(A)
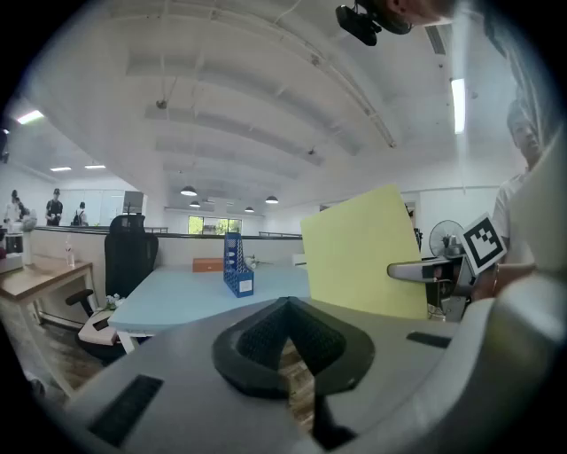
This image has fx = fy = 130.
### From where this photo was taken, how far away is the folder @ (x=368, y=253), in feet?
0.8

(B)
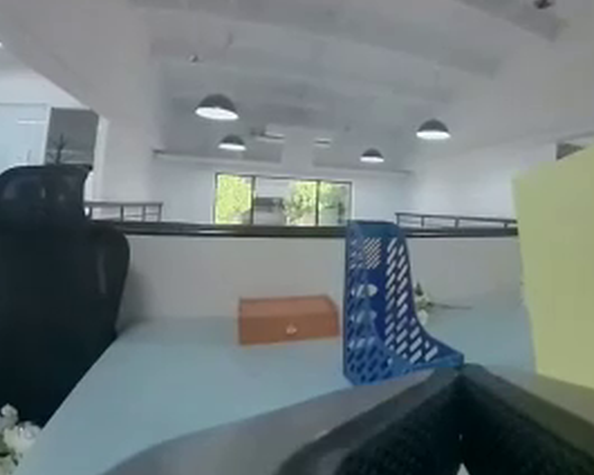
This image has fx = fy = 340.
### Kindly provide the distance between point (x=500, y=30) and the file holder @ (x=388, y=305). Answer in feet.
14.8

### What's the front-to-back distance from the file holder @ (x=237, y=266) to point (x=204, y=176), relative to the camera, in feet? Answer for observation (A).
12.9

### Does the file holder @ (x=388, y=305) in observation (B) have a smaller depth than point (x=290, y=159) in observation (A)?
Yes

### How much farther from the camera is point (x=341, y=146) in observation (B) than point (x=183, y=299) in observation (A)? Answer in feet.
19.5

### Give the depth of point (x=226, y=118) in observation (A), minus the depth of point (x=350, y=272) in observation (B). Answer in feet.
6.5

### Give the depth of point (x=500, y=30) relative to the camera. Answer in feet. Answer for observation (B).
10.8

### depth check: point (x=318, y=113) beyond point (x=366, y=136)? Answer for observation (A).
No

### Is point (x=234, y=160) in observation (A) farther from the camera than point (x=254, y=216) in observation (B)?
No

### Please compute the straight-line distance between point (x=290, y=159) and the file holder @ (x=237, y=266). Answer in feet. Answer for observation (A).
14.4

